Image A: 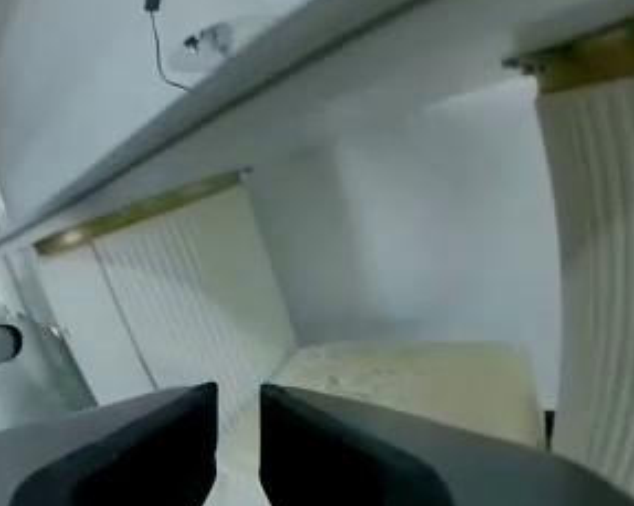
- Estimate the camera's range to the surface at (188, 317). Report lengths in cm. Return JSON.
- {"value_cm": 44.1}
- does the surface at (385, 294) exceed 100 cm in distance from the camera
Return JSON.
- {"value": false}
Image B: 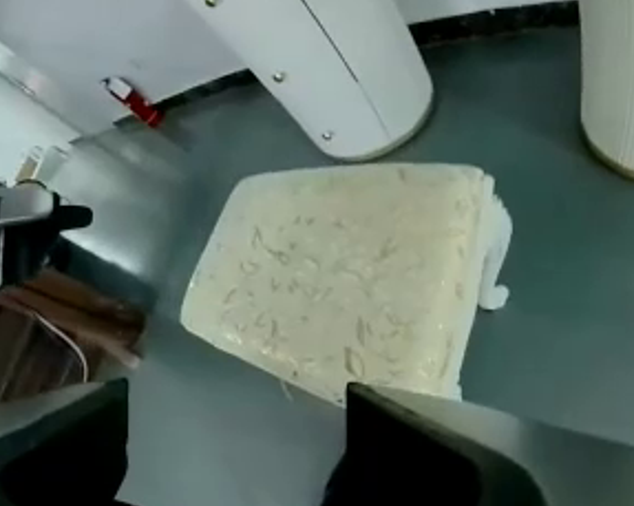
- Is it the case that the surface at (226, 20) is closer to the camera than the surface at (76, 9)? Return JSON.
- {"value": true}
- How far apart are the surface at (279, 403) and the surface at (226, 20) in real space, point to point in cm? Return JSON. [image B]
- {"value_cm": 89.8}
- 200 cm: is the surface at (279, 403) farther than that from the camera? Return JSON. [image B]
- {"value": false}
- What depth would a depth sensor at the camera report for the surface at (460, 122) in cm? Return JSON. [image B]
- {"value_cm": 86.4}
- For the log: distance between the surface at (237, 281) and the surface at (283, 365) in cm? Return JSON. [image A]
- {"value_cm": 17.5}
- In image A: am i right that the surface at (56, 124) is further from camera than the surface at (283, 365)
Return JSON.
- {"value": true}
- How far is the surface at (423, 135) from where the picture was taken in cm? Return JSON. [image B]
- {"value_cm": 90.9}
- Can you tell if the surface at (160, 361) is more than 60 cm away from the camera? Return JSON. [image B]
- {"value": true}
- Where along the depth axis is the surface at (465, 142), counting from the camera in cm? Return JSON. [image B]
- {"value_cm": 83.8}
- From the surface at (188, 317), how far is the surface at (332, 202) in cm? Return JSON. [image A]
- {"value_cm": 41.0}
